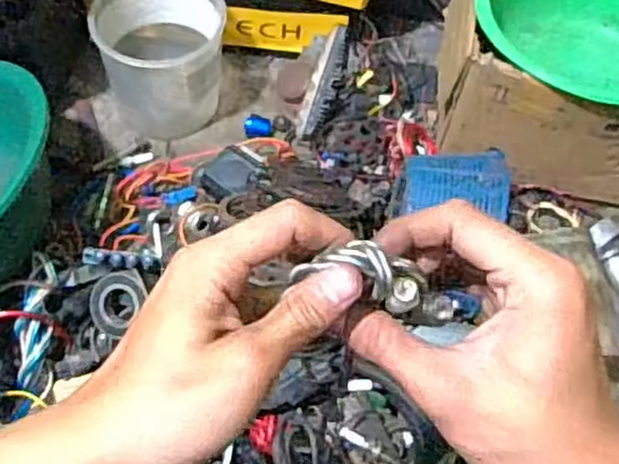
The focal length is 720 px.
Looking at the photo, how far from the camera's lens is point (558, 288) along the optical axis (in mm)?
274

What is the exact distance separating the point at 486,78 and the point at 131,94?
0.45 meters

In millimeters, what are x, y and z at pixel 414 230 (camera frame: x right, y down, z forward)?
(42, -1, 296)

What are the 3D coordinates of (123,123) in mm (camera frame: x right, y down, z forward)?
(-261, -152, 987)

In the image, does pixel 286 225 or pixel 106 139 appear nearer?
pixel 286 225

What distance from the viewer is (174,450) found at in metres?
0.26

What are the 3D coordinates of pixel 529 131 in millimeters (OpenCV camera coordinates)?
(255, -118, 859)

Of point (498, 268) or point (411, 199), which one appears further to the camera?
point (411, 199)

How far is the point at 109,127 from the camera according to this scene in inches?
38.83

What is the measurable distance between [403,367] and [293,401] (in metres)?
0.43

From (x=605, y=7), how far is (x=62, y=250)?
735 mm

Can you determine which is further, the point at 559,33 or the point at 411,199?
the point at 559,33

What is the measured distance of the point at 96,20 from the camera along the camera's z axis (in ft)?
2.95

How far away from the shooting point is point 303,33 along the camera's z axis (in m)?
1.01

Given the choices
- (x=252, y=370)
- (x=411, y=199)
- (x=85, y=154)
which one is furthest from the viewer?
(x=85, y=154)

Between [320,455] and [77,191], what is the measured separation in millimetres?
431

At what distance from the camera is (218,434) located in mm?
261

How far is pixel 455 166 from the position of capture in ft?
2.52

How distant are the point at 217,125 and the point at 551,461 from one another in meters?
0.78

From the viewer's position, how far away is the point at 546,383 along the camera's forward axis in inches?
10.84

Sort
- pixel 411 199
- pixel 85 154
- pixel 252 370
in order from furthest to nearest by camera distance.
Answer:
pixel 85 154
pixel 411 199
pixel 252 370

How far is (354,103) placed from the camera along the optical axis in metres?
0.99

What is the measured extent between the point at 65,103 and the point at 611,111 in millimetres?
699
